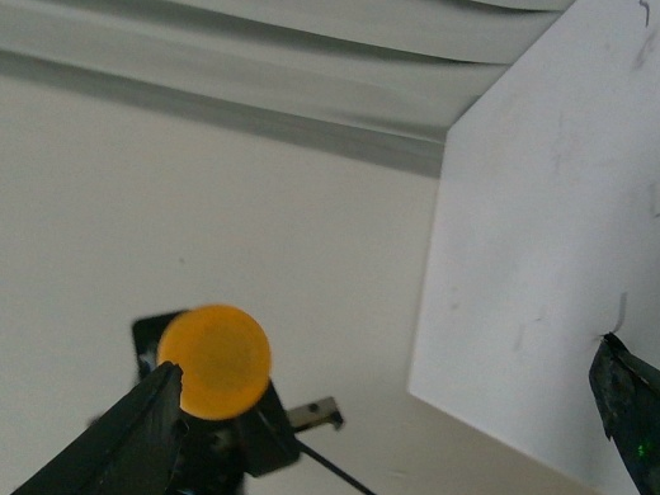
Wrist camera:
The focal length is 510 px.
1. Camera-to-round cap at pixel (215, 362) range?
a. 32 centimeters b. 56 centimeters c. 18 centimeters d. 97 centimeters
c
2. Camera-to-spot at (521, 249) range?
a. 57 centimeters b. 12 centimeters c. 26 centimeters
a
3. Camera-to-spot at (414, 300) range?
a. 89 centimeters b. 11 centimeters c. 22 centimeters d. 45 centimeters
a
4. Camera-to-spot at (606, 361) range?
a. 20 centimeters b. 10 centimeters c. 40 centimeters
b
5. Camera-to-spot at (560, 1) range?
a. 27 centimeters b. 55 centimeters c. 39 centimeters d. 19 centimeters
b
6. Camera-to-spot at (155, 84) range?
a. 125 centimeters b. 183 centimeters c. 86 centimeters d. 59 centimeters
c
